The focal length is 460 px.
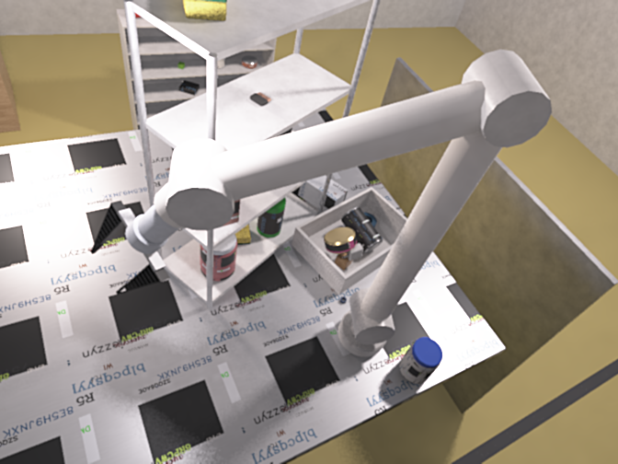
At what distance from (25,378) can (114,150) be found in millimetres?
697

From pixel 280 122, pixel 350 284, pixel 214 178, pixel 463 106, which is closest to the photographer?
pixel 463 106

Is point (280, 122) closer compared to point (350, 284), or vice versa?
point (280, 122)

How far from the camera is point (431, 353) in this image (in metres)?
1.029

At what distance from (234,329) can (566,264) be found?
0.945 m

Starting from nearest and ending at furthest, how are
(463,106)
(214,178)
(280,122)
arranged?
(463,106) → (214,178) → (280,122)

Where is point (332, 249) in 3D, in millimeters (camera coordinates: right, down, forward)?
(62, 44, 1198)

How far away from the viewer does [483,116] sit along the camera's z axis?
598 millimetres

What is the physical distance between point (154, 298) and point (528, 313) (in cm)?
113.1

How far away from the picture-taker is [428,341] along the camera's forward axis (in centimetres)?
104.9

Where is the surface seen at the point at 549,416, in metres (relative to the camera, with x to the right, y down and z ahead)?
(0.368, 0.283, 0.684)

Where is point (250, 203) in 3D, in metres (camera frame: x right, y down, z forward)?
(-0.131, -0.065, 1.060)

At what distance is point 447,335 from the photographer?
3.883ft

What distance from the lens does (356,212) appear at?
50.76 inches

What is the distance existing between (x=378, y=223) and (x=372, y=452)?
94.3 cm

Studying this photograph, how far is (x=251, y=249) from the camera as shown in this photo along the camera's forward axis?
1246mm

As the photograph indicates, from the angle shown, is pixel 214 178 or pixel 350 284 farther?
pixel 350 284

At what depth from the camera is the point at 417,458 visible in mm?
1767

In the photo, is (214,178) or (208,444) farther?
(208,444)

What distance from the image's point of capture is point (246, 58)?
8.429 ft

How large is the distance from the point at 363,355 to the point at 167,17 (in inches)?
31.72

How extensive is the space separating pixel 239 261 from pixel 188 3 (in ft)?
2.218

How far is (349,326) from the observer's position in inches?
43.90
